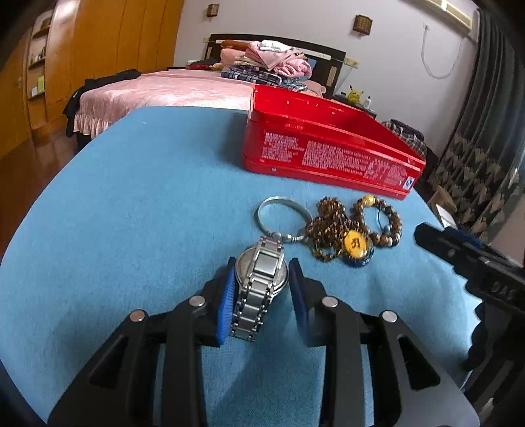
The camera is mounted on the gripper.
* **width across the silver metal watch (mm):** 25
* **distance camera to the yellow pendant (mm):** 155
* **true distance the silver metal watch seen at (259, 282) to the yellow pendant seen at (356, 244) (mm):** 97
